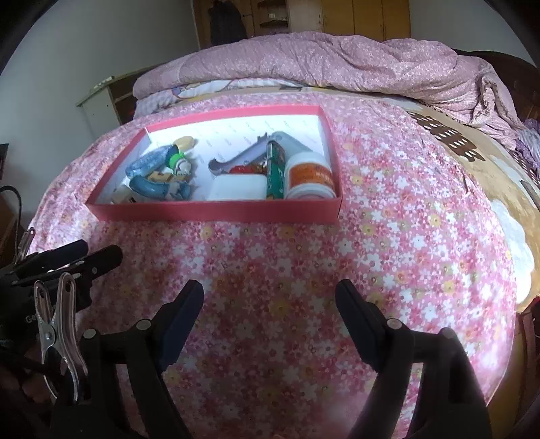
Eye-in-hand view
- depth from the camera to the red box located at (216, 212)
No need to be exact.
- The red box located at (216, 212) sits 16cm from the camera.
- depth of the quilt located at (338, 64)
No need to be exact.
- The quilt located at (338, 64) sits 50cm from the camera.
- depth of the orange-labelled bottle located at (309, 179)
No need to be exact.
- The orange-labelled bottle located at (309, 179) sits 14cm from the camera.
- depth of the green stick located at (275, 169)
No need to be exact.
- The green stick located at (275, 169) sits 17cm from the camera.
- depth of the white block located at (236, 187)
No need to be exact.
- The white block located at (236, 187) sits 18cm from the camera.
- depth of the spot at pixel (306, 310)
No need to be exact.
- The spot at pixel (306, 310) sits 13cm from the camera.
